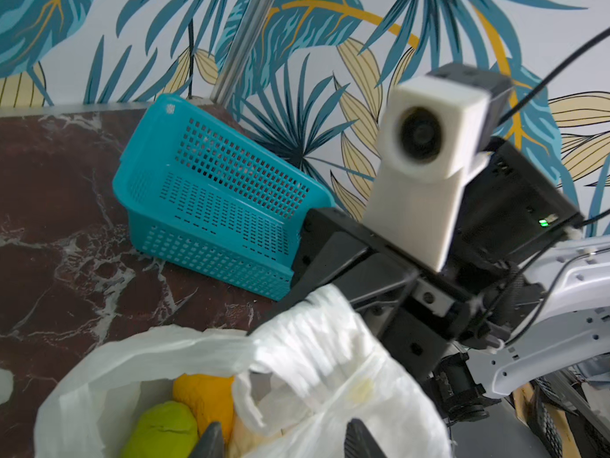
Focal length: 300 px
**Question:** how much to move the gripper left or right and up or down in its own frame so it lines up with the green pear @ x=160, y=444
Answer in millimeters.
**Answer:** left 102mm, then down 145mm

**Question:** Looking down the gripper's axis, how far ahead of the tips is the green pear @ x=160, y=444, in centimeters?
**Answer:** approximately 9.2cm

